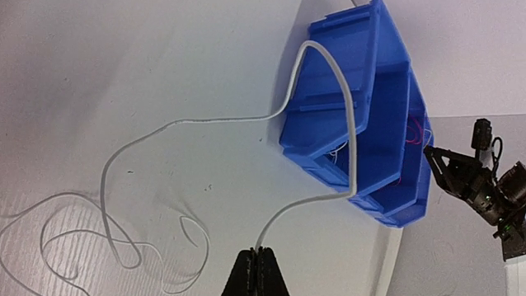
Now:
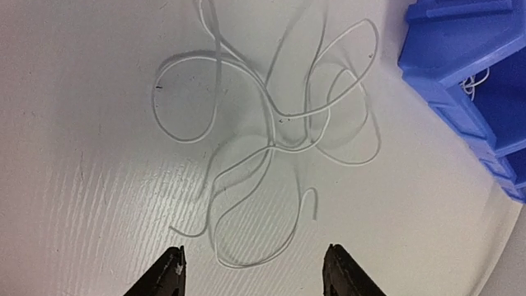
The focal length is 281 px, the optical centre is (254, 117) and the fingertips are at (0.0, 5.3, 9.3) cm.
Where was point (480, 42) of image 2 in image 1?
[335, 128]
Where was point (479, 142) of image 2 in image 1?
[344, 188]
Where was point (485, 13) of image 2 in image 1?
[339, 109]
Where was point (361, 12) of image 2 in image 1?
[251, 111]
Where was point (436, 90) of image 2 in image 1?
[306, 160]
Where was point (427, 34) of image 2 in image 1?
[301, 120]
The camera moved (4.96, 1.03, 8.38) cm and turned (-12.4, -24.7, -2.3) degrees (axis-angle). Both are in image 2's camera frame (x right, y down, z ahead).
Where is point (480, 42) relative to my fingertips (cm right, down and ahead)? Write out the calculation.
In image 1: (335, 128)
Lens distortion: too large to triangulate
Estimated depth ≈ 13.4 cm
Right of the camera ≈ 14.3 cm
Down from the camera ≈ -4.7 cm
Offset = (right, down, depth) - fingertips = (14.3, -4.7, 13.4) - (0.0, 5.3, 9.3) = (14.3, -10.0, 4.1) cm
Between the fingers? no
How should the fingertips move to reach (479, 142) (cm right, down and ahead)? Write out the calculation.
In image 1: (344, 188)
Lens distortion: too large to triangulate
Estimated depth ≈ 20.6 cm
Right of the camera ≈ 21.2 cm
Down from the camera ≈ 2.4 cm
Offset = (right, down, depth) - fingertips = (21.2, 2.4, 20.6) - (0.0, 5.3, 9.3) = (21.2, -2.9, 11.3) cm
Between the fingers? no
